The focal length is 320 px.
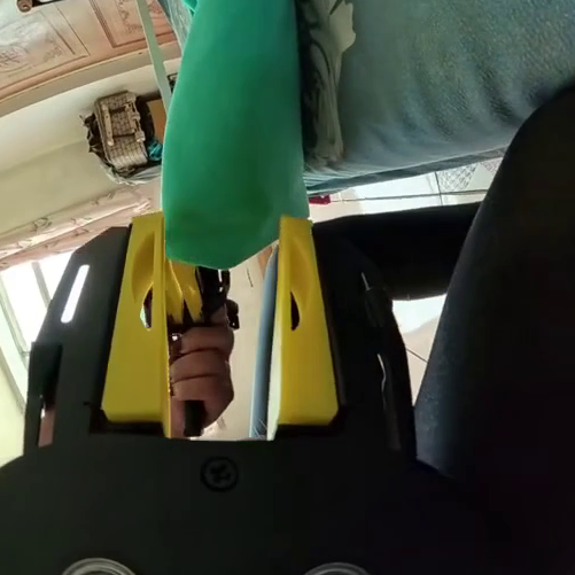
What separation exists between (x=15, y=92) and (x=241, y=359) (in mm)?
3569

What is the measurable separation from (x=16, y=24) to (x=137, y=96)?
1363mm

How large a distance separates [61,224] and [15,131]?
119.6cm

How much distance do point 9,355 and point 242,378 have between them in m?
3.18

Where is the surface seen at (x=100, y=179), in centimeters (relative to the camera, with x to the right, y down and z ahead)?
(-203.1, -114.1, 294.6)

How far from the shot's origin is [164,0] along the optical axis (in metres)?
0.74

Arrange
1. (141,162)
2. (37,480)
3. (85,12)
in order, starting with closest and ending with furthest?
(37,480)
(85,12)
(141,162)

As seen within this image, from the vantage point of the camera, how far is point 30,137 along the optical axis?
2.16 meters

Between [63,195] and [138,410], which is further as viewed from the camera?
[63,195]

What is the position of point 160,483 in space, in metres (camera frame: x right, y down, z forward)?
(-0.019, 0.034, 0.047)

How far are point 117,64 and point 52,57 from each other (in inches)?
20.90

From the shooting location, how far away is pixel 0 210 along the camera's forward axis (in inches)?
104.65

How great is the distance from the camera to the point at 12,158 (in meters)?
2.41

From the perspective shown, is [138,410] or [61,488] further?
[138,410]

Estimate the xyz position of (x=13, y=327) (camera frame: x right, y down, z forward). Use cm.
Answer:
(-360.3, 72.7, 328.6)

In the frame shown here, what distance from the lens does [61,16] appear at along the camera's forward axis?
99.6 centimetres

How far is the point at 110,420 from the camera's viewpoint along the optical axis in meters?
0.06

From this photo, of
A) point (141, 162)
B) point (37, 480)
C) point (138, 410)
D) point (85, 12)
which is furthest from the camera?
point (141, 162)

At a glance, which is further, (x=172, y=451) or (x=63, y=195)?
(x=63, y=195)

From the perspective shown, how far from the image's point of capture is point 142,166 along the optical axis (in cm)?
252.7

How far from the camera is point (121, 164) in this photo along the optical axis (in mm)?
2320

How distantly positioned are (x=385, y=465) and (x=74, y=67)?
267.2cm

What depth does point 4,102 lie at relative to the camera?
60.00 inches
